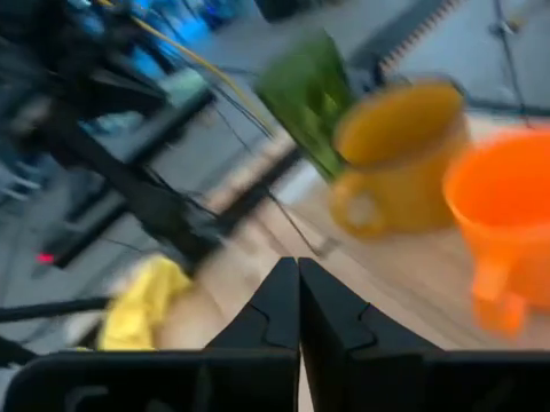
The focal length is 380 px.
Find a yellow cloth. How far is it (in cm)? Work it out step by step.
Location: (138, 308)
Endpoints: (120, 295), (163, 320)
Size in pixels = sqrt((163 - 120)^2 + (320 - 295)^2) = 50 px
Physical size ≈ 9.2 cm
Distance = focal length * physical size / size in pixels = 380 * 9.2 / 50 = 69.9 cm
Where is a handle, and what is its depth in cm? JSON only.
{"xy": [350, 187], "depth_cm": 31.1}
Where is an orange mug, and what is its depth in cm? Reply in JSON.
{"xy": [540, 184], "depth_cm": 23.7}
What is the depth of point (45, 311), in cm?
65.0
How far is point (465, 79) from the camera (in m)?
1.897
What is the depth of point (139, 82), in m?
0.336
